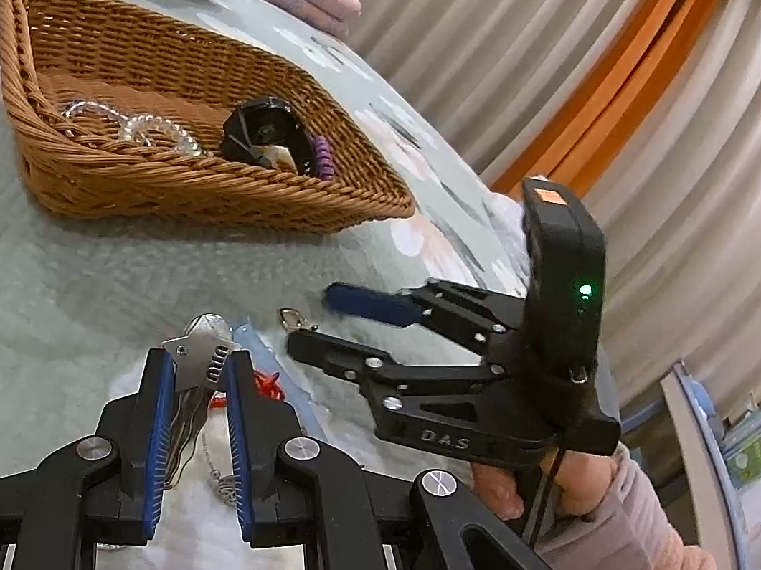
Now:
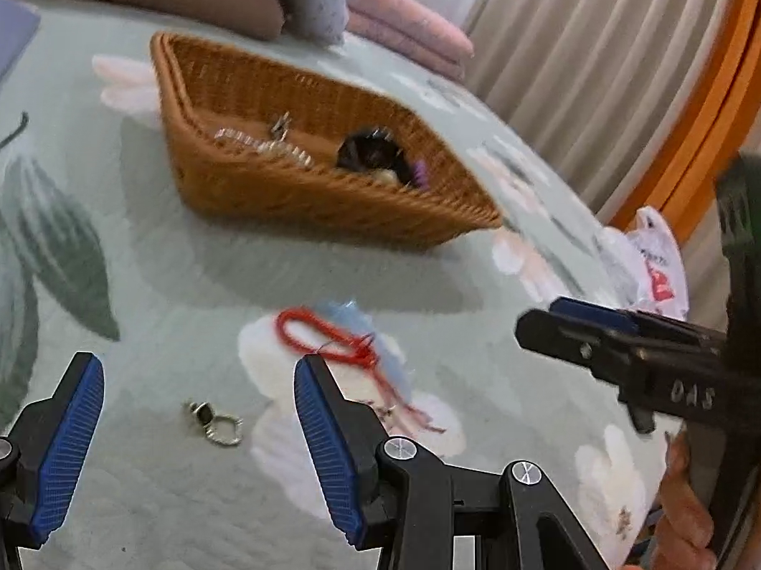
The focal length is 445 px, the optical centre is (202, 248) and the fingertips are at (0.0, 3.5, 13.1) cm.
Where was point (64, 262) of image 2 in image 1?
out of view
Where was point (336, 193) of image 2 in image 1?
[220, 192]
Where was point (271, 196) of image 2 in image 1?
[140, 196]
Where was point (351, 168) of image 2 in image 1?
[239, 150]
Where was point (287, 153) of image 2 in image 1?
[160, 135]
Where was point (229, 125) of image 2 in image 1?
[91, 94]
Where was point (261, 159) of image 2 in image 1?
[126, 157]
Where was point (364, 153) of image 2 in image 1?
[254, 127]
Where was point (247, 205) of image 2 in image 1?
[110, 206]
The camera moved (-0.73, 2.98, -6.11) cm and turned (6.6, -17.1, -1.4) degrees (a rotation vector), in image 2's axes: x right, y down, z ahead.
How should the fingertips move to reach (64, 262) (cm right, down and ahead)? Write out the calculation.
Same point in image 1: out of view, so can't triangulate
Estimated depth ≈ 21.5 cm
Right of the camera ≈ -6.9 cm
Down from the camera ≈ 0.7 cm
From the fingertips = (right, down, depth) − fingertips = (-6.9, 0.7, 21.5) − (0.0, 3.5, 13.1) = (-6.9, -2.8, 8.4) cm
Is that point where the fingertips would close? no
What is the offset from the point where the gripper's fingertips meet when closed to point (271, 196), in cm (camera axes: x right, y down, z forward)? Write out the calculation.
Same point in image 1: (140, 196)
Lens distortion: small
Corrected for the turn = (140, 196) rotated by (-6.6, 17.1, 1.4) degrees = (275, 248)
Disparity in y = 248 − 196 = 52 px
Pixels from centre = 248 − 248 = 0 px
Depth = (focal length × move down − pixels from centre × move ahead) ÷ disparity = (445 × 2.98 − 0 × (-6.11)) ÷ 52 = (1326.1 − 0) ÷ 52 = 1326.1 ÷ 52 = 25.5 cm
Right of the camera = (x − centre x) × depth ÷ focal length = (271 − 202) × 25.5 ÷ 445 = 4.0 cm
Down from the camera = (y − centre y) × depth ÷ focal length = (196 − 248) × 25.5 ÷ 445 = -3.0 cm
From the fingertips = (right, down, depth) − fingertips = (4.0, -3.0, 25.5) − (0.0, 3.5, 13.1) = (4.0, -6.5, 12.4) cm
Is that point where the fingertips would close? no
